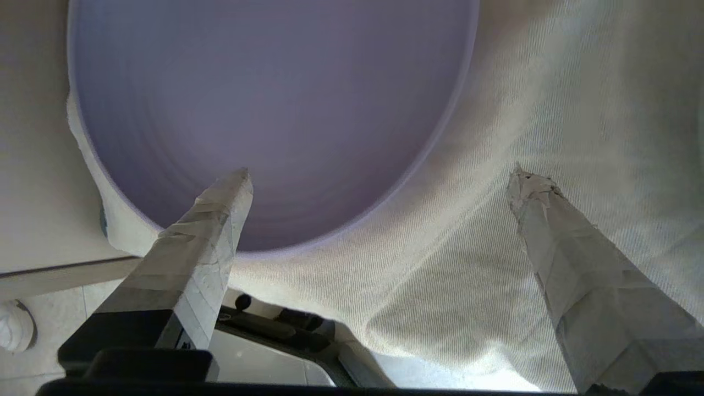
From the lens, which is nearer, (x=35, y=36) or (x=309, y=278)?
(x=309, y=278)

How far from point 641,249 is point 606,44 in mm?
70

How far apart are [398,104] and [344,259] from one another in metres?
0.071

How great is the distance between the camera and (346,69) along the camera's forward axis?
160 millimetres

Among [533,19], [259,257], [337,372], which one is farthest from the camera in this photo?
[337,372]

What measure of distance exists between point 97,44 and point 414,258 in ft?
0.643

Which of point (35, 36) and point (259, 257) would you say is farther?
point (35, 36)

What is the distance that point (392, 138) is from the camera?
147 millimetres

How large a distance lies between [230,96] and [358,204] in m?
0.092

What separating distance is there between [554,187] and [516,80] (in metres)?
0.051

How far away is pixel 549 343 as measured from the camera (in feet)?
0.445

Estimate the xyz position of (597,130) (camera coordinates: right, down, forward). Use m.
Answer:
(0.085, -0.025, 0.122)

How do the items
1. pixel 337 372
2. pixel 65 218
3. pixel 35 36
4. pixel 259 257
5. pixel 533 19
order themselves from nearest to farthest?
pixel 533 19
pixel 259 257
pixel 35 36
pixel 65 218
pixel 337 372

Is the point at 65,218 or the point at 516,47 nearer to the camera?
the point at 516,47

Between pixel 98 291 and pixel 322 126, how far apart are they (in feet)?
3.457

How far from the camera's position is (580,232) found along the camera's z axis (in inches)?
3.38

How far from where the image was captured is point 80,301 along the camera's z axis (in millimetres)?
958

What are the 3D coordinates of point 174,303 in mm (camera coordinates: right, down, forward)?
(-36, 21, 71)

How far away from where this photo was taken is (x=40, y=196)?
0.208 metres

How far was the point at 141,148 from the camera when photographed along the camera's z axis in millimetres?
188

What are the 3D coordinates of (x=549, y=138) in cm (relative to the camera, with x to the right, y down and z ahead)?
(7.2, -2.3, 12.9)

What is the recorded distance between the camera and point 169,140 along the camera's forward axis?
0.191m

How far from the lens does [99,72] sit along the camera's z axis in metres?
0.186
